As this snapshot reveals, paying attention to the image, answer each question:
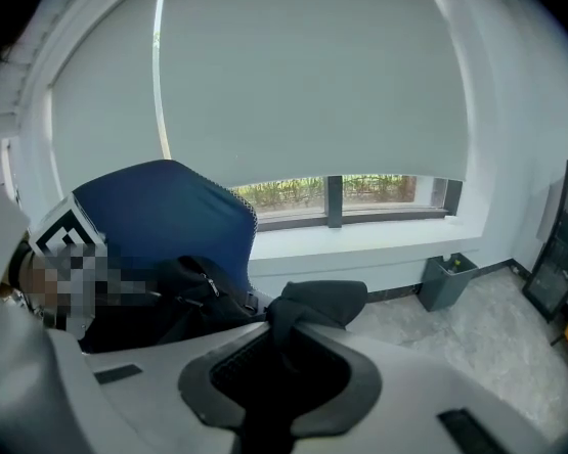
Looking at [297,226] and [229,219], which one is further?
[297,226]

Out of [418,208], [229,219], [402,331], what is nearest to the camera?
[229,219]

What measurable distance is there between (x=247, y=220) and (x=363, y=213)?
0.752 m

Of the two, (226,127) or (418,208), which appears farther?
(418,208)

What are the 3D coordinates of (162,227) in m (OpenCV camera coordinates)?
(-0.257, -0.004, 0.280)

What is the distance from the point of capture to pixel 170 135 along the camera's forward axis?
62.8 cm

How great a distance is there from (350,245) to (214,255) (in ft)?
1.820

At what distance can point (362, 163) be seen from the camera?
2.120 ft

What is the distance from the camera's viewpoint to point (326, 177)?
2.407ft

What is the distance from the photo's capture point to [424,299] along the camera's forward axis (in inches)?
24.62

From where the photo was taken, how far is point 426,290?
617mm

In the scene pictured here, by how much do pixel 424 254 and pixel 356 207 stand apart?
0.482 m

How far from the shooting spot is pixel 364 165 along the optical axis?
0.648 meters

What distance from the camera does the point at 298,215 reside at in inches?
37.21

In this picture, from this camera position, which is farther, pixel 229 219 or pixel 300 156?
pixel 300 156

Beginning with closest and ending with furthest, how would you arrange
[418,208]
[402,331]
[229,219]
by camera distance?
[229,219], [402,331], [418,208]

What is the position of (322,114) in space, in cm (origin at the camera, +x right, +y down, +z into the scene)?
(16.2, -48.5, 58.1)

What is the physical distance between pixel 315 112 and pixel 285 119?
0.132 m

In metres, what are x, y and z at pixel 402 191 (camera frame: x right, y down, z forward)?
(0.805, -0.258, 0.900)

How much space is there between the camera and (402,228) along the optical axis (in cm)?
73.1

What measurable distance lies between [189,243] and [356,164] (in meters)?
0.714

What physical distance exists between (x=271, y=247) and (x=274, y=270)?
112mm

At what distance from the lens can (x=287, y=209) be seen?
3.360 feet
